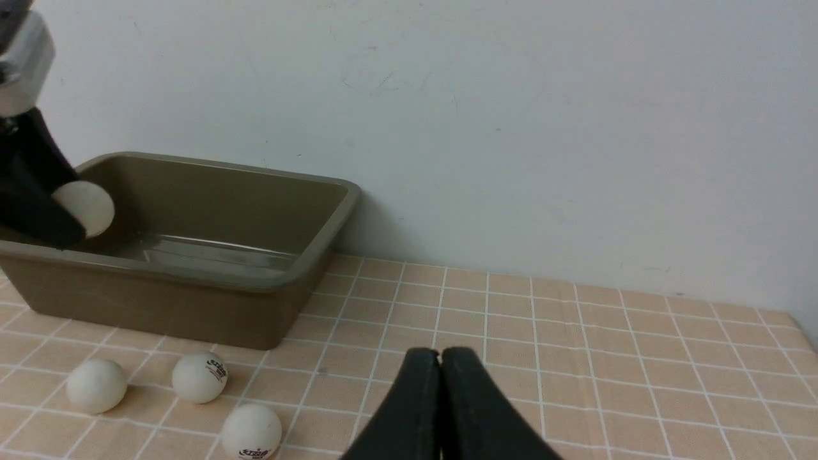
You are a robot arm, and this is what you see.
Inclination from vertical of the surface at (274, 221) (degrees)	3 degrees
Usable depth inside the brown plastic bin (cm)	9.1 cm
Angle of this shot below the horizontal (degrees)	27 degrees
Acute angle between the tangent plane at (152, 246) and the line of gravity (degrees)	88 degrees
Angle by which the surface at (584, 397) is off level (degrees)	0 degrees
